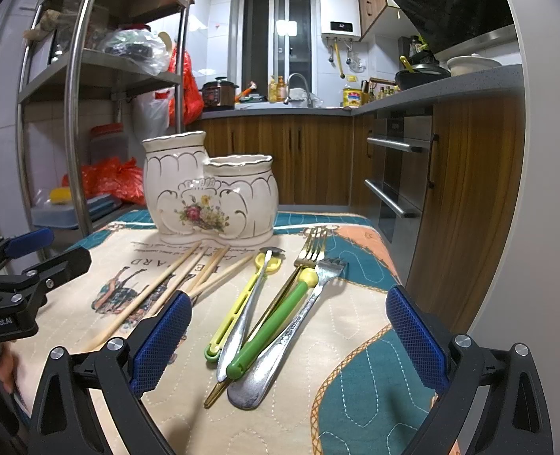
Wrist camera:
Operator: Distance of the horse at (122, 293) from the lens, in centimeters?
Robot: 19
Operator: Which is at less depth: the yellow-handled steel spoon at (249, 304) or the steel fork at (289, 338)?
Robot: steel fork
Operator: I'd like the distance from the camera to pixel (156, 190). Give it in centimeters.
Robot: 25
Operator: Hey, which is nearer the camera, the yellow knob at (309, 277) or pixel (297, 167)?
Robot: yellow knob at (309, 277)
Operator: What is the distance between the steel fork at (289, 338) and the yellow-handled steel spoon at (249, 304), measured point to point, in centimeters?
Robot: 4
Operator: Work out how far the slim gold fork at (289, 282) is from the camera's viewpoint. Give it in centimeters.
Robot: 21
